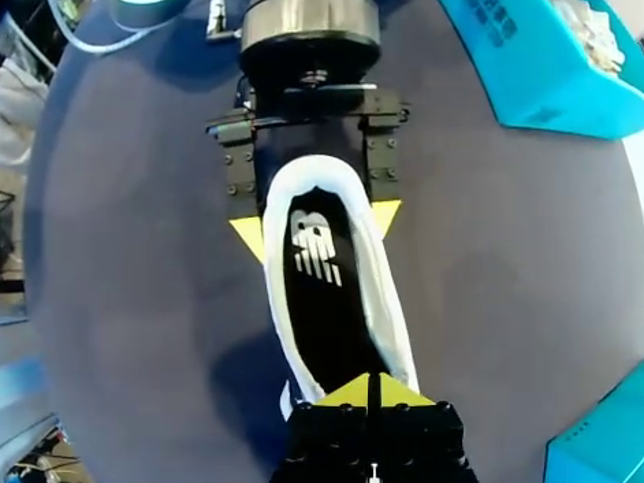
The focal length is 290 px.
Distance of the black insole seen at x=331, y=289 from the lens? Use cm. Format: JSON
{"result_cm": 20.3}
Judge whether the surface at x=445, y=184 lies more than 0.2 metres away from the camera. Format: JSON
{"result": true}
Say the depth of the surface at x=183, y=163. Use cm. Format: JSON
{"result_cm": 24.8}
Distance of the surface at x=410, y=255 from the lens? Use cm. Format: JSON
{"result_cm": 24.3}
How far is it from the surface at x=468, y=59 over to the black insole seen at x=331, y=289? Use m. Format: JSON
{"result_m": 0.319}
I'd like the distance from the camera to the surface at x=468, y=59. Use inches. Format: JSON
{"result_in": 10.7}
